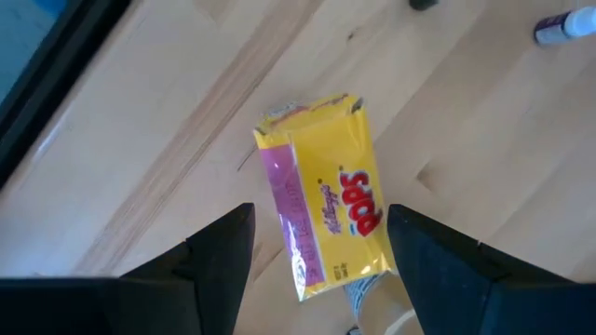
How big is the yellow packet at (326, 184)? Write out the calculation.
True size ≈ 7.0 cm
Edges: (305, 105), (352, 280)
Size in pixels = √((352 − 305)² + (280 − 105)²) = 181 px
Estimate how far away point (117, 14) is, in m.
0.199
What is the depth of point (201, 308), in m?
0.061
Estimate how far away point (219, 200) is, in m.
0.233
